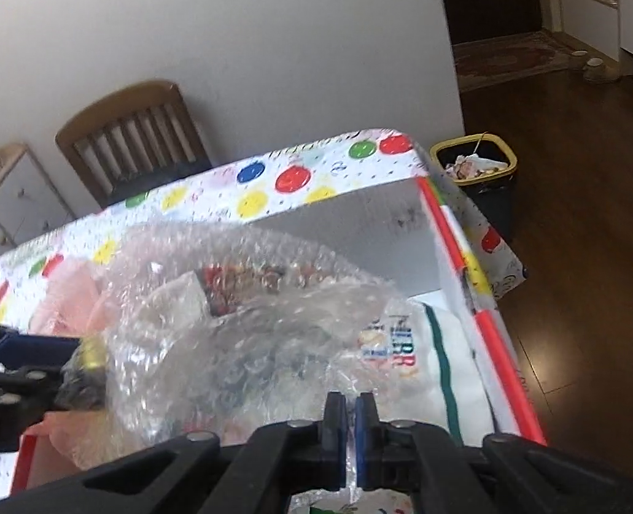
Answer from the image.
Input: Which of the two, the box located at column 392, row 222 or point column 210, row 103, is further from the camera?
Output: point column 210, row 103
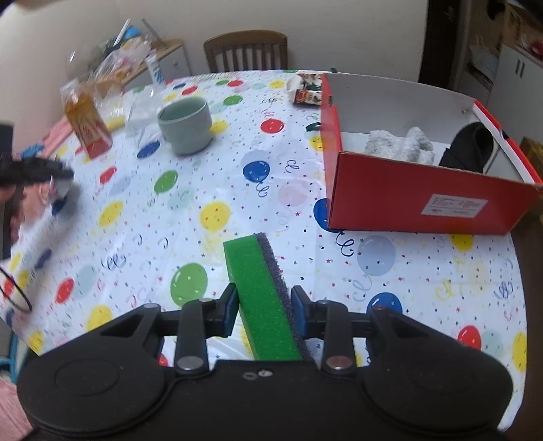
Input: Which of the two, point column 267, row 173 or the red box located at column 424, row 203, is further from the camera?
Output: point column 267, row 173
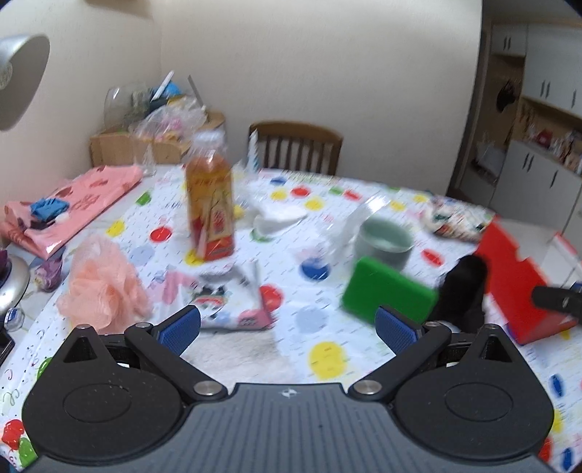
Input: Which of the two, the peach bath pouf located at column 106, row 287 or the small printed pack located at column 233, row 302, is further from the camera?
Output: small printed pack
